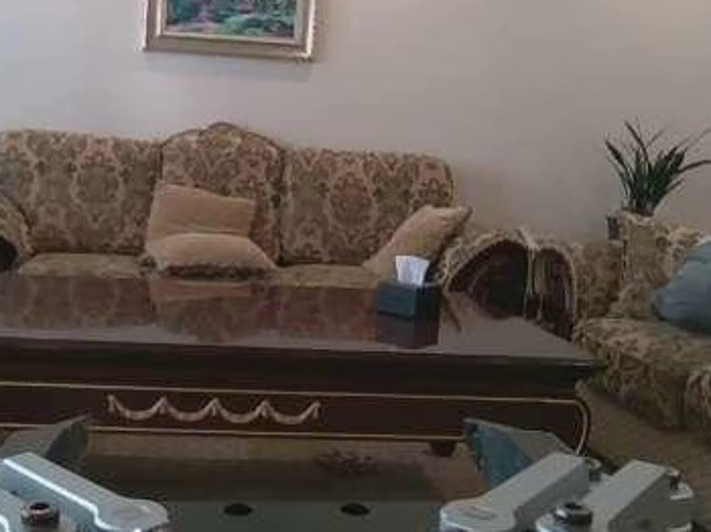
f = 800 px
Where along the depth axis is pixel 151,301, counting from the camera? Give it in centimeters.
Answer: 205.9cm
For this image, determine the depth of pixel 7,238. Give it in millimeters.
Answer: 2783mm
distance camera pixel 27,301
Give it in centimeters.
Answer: 192.6cm
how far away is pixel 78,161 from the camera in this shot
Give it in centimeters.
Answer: 331.9cm
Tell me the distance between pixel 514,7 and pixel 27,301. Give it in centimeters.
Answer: 287.9cm
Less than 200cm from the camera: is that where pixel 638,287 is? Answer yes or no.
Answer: No
